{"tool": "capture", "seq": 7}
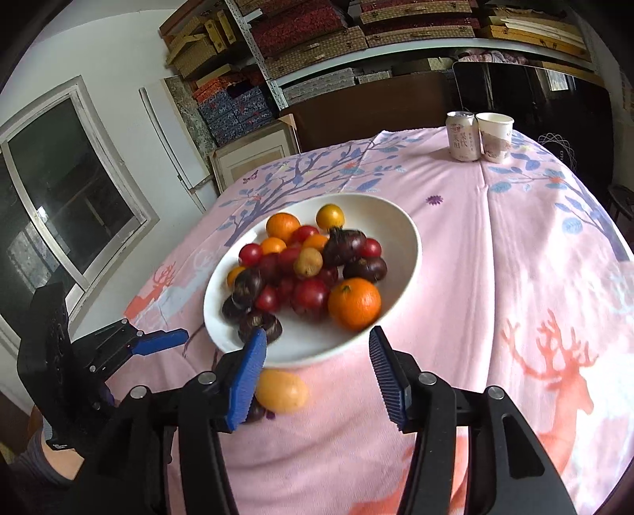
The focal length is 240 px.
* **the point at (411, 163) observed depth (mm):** 417
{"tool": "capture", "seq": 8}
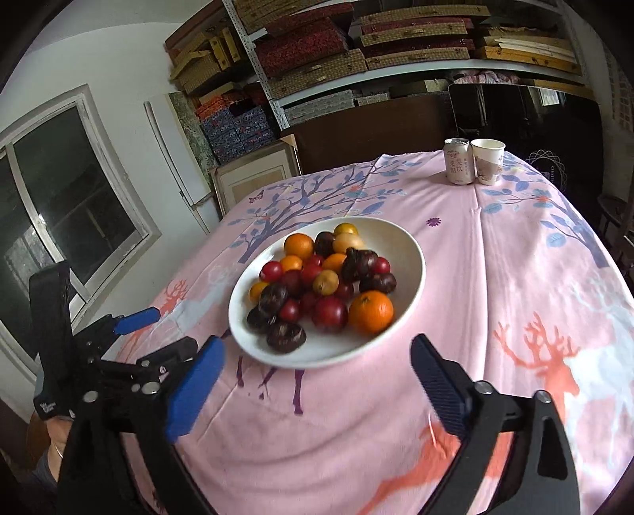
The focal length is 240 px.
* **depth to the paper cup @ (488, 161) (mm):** 351
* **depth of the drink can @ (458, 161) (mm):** 392
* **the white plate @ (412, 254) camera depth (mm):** 285
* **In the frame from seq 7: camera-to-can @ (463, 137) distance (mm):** 334
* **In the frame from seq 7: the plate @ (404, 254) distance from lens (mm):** 236
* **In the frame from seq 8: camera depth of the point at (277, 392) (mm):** 234
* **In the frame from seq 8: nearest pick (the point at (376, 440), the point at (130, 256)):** point at (376, 440)
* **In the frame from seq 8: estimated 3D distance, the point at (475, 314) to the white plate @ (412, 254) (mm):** 108
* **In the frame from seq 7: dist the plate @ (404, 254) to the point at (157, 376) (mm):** 349
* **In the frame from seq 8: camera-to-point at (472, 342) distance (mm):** 196
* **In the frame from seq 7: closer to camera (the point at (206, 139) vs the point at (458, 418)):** point at (458, 418)
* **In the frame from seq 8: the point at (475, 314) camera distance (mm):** 217
